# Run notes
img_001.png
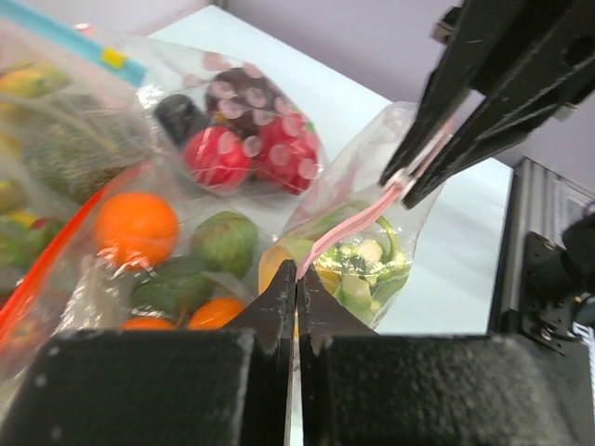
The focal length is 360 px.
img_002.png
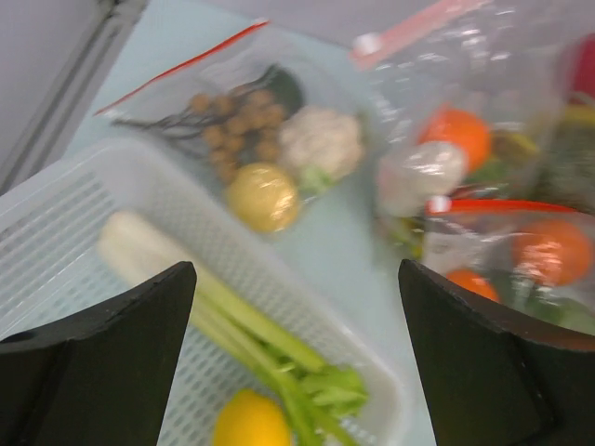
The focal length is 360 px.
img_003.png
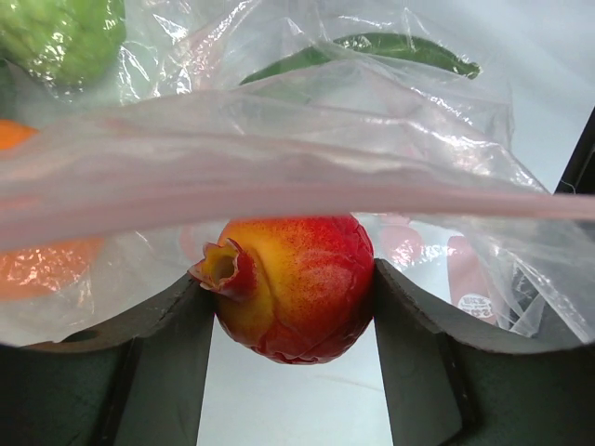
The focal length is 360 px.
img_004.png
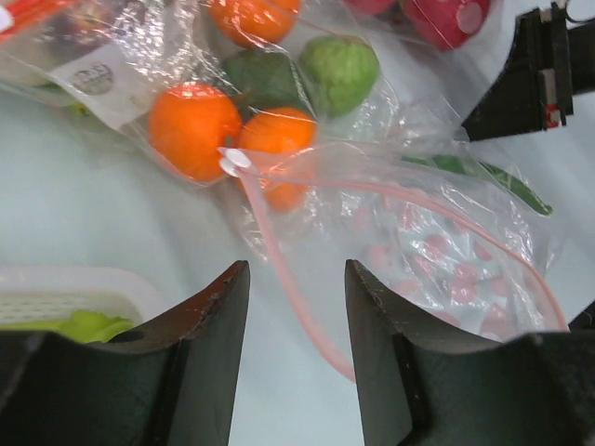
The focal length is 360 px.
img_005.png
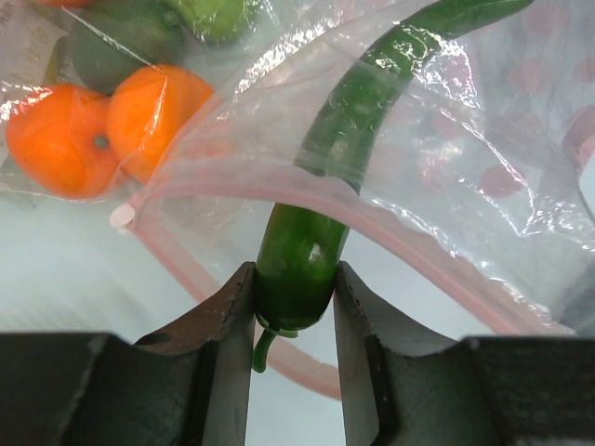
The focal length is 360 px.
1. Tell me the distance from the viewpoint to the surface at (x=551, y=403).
About 2.9 centimetres.
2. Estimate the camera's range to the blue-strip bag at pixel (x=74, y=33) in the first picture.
About 24.6 centimetres.
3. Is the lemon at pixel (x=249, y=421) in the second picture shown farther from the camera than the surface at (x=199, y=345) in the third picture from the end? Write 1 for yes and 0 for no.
1
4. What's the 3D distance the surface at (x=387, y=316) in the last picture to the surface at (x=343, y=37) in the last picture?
About 22.3 centimetres.
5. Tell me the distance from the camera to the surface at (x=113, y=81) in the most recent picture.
About 23.0 centimetres.
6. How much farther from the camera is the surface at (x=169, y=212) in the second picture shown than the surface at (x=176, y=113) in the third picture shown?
13.6 centimetres.
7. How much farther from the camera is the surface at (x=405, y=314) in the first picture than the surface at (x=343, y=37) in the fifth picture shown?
20.5 centimetres.
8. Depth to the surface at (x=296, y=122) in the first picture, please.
About 45.4 centimetres.
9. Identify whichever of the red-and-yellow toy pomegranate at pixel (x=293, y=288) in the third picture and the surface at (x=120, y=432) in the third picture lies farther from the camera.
The red-and-yellow toy pomegranate at pixel (x=293, y=288) in the third picture.
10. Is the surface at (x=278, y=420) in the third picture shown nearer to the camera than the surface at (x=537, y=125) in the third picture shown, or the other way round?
The surface at (x=278, y=420) in the third picture shown.
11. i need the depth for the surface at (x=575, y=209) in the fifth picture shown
About 23.5 centimetres.
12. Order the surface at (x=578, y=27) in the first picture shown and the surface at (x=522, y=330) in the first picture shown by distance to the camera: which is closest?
The surface at (x=578, y=27) in the first picture shown.
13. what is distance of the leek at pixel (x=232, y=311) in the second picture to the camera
About 33.6 centimetres.
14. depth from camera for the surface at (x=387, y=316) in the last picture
About 8.7 centimetres.
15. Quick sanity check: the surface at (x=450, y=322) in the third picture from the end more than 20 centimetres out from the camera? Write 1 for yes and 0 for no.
0
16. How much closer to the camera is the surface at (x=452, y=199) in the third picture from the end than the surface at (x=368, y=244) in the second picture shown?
20.2 centimetres.
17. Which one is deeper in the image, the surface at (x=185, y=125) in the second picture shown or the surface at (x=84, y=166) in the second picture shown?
The surface at (x=185, y=125) in the second picture shown.
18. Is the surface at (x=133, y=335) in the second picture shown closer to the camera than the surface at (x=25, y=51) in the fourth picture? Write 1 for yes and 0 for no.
1
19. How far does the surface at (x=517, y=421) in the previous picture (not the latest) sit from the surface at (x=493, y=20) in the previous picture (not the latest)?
About 43.7 centimetres.
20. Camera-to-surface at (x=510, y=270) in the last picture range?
About 23.9 centimetres.
